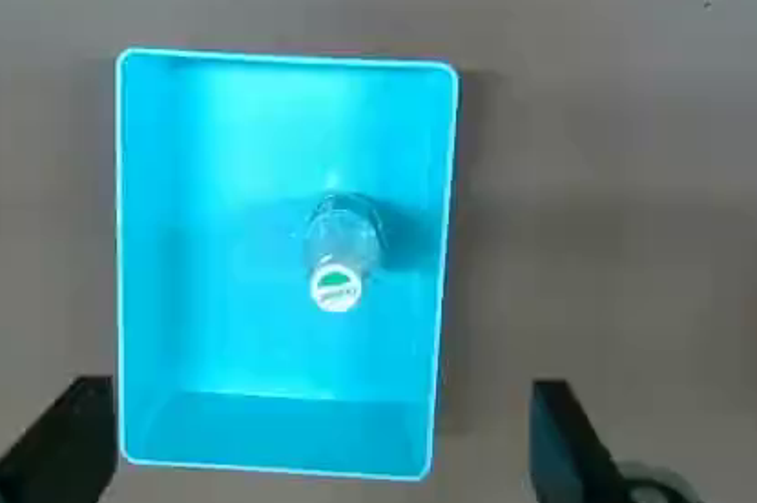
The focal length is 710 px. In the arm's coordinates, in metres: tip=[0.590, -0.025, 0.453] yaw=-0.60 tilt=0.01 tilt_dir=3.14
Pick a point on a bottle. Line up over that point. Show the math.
Bottle: pixel (343, 237)
Where the gripper would land: (367, 150)
Error right in the image ≈ -0.014 m
Error up in the image ≈ -0.046 m
Image right, in the arm's axes = (cos(yaw), sin(yaw)) = (cos(-0.60), sin(-0.60)) = (0.825, -0.565)
Image up, in the arm's axes = (-sin(yaw), cos(yaw)) = (0.565, 0.825)
Move = error right · image right + error up · image up = -0.014 · (0.825, -0.565) + (-0.046) · (0.565, 0.825) = (-0.038, -0.030) m
Target = tip + move = (0.590, -0.025) + (-0.038, -0.030) = (0.552, -0.055) m
Distance to move = √((-0.038)² + (-0.030)²) = 0.048 m
Lined up before the move (within 0.02 m)? 0.048 ≥ 0.02, so no
